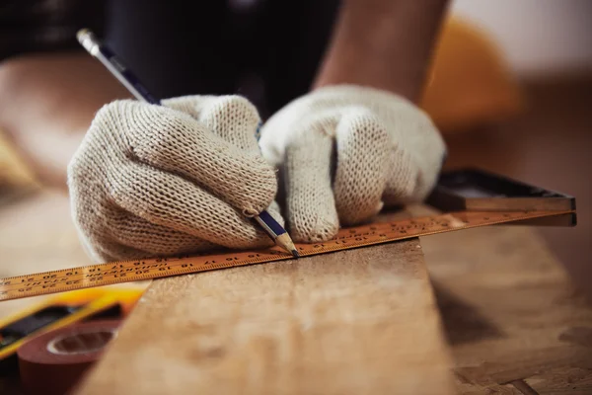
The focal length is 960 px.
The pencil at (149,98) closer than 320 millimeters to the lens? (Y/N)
N.
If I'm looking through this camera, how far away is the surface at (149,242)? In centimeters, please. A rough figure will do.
Around 44 centimeters.
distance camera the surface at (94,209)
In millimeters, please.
Around 433 millimeters.
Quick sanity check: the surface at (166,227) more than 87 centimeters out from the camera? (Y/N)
N.
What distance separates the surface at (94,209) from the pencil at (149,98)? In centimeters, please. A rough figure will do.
Around 7 centimeters.
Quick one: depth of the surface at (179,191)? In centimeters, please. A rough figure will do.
Around 42 centimeters.
